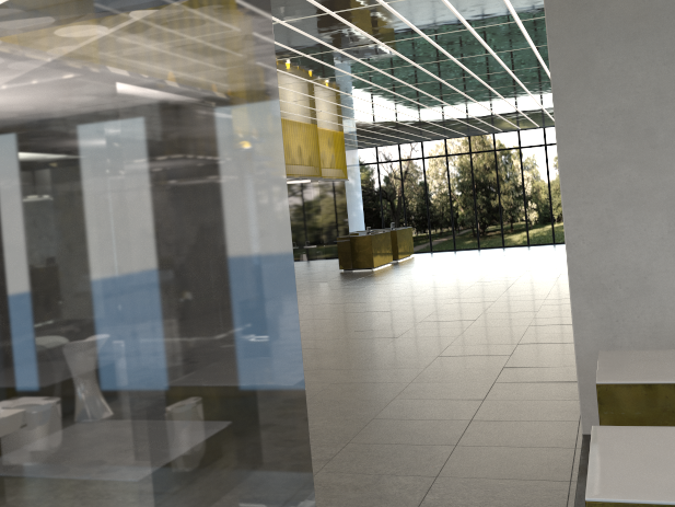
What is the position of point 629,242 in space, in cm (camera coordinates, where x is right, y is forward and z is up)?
(303, 1056, 13)

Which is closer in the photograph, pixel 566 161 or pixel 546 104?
pixel 566 161

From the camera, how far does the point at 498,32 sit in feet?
63.0

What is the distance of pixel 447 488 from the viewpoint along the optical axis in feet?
29.5

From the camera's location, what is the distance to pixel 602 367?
8.34 meters

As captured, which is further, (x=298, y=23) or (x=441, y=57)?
(x=441, y=57)

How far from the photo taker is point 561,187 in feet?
35.1

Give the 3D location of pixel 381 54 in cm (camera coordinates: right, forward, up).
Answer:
(90, 2029, 426)

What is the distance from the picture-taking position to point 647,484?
5.04m

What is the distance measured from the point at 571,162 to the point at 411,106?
21.7 meters

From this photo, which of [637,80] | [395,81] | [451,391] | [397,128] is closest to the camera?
[637,80]

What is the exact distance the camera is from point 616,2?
10417mm

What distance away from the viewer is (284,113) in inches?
1180

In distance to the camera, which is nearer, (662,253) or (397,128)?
(662,253)

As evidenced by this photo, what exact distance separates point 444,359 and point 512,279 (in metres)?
15.0

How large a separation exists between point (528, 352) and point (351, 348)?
3.35 meters

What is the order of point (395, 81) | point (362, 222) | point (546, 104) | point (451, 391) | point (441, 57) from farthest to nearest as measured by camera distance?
point (362, 222), point (546, 104), point (395, 81), point (441, 57), point (451, 391)

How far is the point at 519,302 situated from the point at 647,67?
46.5ft

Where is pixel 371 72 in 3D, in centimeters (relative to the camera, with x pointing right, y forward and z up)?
(78, 2293, 438)

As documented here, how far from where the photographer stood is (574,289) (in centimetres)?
1073

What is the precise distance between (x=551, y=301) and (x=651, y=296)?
13486 millimetres

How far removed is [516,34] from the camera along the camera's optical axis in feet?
64.7

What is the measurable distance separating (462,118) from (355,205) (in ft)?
39.8
